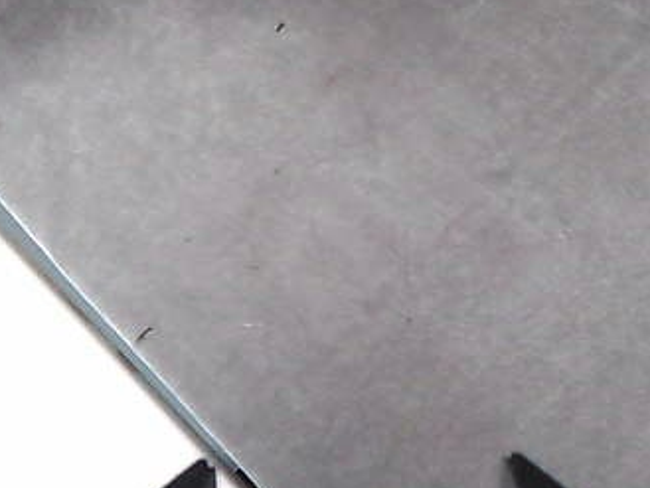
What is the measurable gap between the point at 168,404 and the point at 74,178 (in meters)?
0.130

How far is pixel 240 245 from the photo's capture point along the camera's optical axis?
1.272 ft

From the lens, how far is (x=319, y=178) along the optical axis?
38.7cm

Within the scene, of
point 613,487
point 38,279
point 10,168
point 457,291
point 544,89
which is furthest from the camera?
point 10,168

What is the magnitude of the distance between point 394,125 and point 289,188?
0.053 metres

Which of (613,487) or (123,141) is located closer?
(613,487)

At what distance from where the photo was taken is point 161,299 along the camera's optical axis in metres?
0.391

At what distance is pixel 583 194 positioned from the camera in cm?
34.2

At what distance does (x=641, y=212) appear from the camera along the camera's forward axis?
33.2 centimetres

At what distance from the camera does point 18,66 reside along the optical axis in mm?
479

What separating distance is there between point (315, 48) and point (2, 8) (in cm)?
19.5

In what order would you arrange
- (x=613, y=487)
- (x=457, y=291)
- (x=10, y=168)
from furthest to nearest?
(x=10, y=168)
(x=457, y=291)
(x=613, y=487)

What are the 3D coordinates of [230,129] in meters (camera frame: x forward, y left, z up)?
(0.414, 0.044, 0.053)

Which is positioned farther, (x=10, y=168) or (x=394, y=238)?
(x=10, y=168)

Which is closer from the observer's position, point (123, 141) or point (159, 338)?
point (159, 338)

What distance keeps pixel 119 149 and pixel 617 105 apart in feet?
0.752

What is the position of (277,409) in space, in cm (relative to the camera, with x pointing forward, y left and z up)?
(35.1, 1.9, -6.6)

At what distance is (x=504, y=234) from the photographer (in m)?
0.347

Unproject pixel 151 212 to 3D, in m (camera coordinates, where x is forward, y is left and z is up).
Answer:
(0.411, 0.079, 0.014)

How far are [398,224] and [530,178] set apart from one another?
0.184ft

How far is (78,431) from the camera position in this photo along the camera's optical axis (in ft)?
1.238

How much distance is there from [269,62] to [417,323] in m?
0.153

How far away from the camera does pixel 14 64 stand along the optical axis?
48.0 cm
